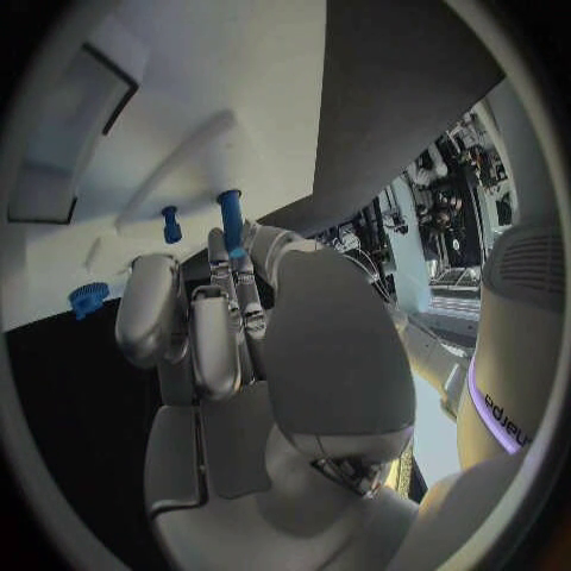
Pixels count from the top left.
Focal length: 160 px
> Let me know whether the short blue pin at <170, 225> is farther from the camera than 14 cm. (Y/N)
N
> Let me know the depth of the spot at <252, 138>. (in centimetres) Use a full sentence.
The estimated depth of the spot at <252, 138> from the camera is 8.4 cm.
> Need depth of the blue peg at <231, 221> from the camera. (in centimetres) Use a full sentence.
The blue peg at <231, 221> lies at roughly 11.7 cm from the camera.
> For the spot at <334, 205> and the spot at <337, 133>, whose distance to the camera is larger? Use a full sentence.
In this photo, of the spot at <334, 205> and the spot at <337, 133>, the more distant one is the spot at <334, 205>.
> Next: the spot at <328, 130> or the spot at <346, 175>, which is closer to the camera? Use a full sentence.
Of the spot at <328, 130> and the spot at <346, 175>, the lower depth value goes to the spot at <328, 130>.
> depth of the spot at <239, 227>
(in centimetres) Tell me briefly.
The depth at the spot at <239, 227> is 11.8 cm.
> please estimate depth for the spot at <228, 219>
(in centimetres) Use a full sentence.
From the viewpoint of this photo, the spot at <228, 219> is 11.6 cm away.
